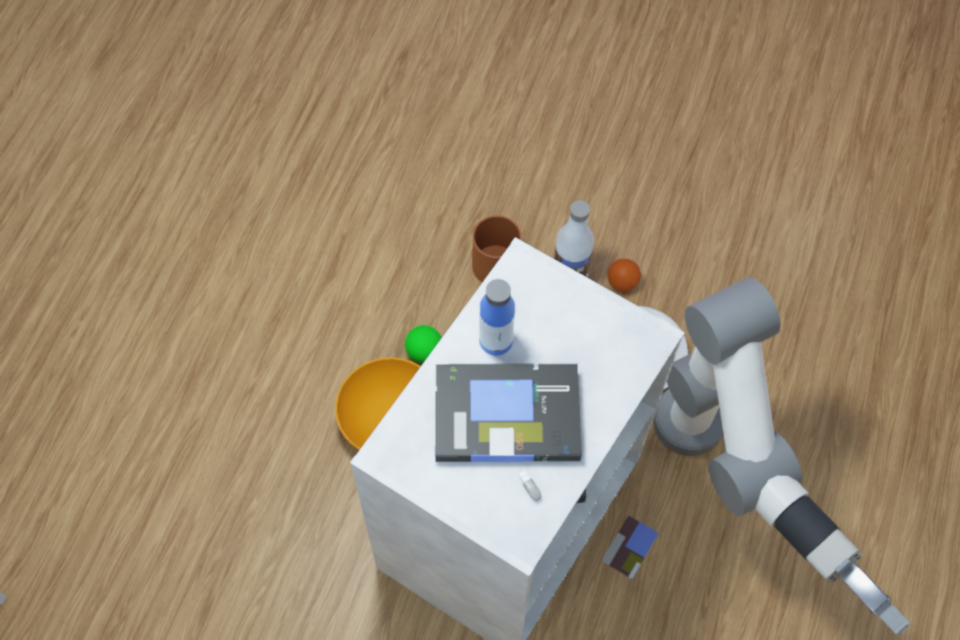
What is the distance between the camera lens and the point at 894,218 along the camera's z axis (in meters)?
2.201

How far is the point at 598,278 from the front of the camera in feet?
7.029

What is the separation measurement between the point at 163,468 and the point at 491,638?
0.587 meters

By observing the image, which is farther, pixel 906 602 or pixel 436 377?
pixel 906 602

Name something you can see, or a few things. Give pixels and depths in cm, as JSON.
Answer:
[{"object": "ball", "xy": [421, 342], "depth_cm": 201.7}, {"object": "card", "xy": [630, 547], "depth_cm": 193.3}]

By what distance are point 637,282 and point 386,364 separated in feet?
1.459

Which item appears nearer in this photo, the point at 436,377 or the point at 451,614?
the point at 436,377

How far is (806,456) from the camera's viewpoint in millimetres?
2002

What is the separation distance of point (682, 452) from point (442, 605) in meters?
0.454

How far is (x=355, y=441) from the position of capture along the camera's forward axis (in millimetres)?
1972

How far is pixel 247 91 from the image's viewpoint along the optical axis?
2.309 meters

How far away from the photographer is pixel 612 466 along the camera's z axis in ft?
5.700

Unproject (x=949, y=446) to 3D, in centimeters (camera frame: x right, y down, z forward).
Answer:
(75.6, 20.4, 201.2)

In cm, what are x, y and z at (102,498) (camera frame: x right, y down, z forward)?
(-59.2, 28.0, 196.0)

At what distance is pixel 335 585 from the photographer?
6.243 ft

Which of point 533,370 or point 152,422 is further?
point 152,422

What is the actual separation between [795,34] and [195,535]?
1.433 m

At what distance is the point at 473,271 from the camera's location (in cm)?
214.1
